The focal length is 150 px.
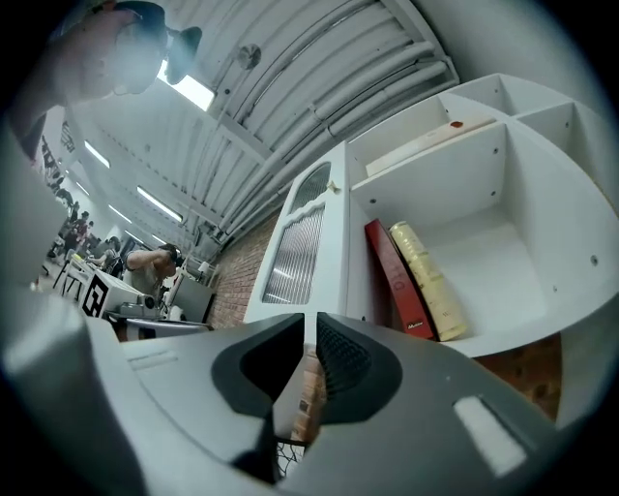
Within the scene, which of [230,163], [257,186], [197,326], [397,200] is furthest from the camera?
[230,163]

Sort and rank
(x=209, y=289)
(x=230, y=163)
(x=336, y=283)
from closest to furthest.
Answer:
(x=336, y=283) → (x=230, y=163) → (x=209, y=289)

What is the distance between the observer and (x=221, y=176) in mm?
1910

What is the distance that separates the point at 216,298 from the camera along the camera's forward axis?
1.840 m

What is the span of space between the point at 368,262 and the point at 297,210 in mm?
268

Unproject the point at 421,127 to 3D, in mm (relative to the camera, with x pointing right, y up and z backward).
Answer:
(399, 419, -364)

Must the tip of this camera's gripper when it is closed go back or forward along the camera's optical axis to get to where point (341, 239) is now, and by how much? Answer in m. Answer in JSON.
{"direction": "forward", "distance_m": 0.138}

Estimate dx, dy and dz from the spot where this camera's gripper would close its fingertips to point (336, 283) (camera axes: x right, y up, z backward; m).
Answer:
(0.045, -0.004, -0.100)

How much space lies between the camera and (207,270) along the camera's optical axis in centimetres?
214.8

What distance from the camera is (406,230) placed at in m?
0.256

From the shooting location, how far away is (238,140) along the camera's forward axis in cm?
125.3

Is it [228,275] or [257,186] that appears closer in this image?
[257,186]

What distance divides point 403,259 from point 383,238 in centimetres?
5.8

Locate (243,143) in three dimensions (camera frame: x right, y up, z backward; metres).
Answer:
(-0.703, 1.049, -1.279)

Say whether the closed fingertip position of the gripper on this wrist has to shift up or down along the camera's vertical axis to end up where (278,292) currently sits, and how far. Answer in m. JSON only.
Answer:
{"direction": "down", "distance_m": 0.056}

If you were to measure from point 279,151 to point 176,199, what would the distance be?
8.231 ft

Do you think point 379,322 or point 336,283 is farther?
point 379,322

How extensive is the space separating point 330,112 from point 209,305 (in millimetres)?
2742

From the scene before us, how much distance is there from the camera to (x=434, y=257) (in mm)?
323

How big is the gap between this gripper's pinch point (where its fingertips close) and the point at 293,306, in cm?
15.7

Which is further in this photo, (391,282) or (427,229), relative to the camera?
(427,229)

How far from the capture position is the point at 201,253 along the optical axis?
3.742 metres

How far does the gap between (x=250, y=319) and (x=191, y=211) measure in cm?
358.5

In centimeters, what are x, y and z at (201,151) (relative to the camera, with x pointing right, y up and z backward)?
(-150.6, 128.0, -154.8)

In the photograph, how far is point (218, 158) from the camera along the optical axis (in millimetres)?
1644

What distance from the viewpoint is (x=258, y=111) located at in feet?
3.775

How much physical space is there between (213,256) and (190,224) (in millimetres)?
1051
